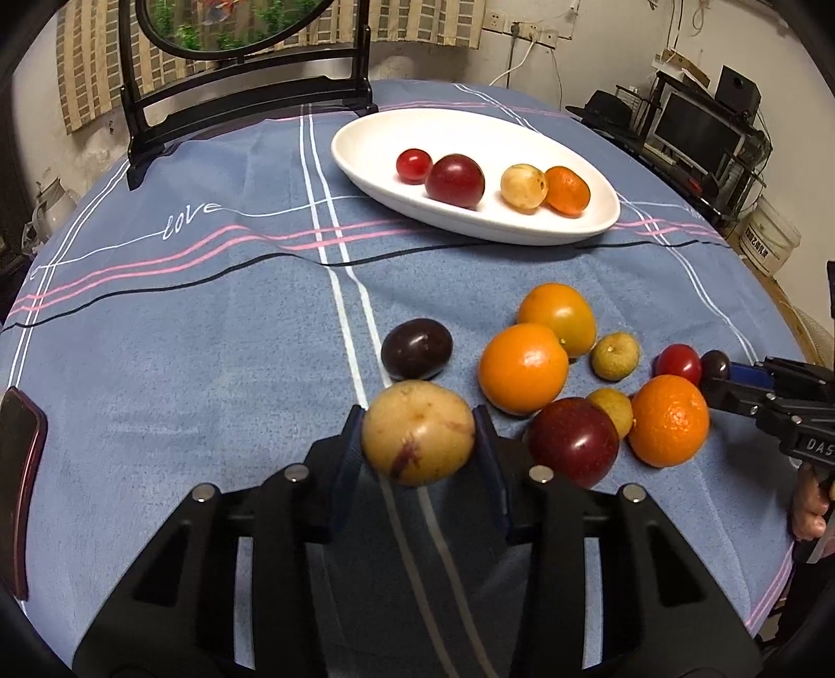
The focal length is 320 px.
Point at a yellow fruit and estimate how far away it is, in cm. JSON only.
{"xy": [418, 432], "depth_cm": 9.7}
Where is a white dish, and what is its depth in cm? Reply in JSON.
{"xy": [366, 131], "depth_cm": 26.5}
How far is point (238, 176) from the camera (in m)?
0.245
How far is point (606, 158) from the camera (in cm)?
35.7
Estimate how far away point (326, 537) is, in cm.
6.4
